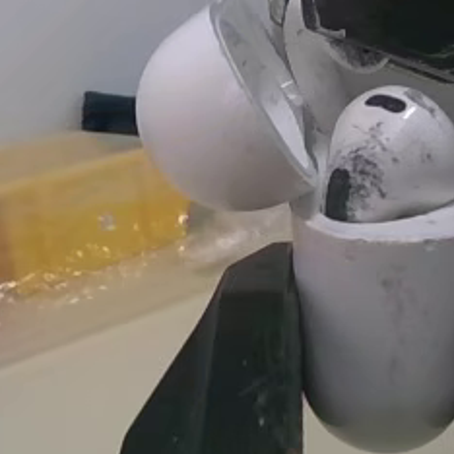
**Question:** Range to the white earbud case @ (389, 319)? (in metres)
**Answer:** 0.074m.

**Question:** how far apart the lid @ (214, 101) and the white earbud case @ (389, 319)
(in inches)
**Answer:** 1.1in.

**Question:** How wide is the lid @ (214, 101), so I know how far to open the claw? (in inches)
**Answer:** 0.7in.

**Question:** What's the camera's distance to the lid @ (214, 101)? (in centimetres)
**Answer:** 7.3cm.

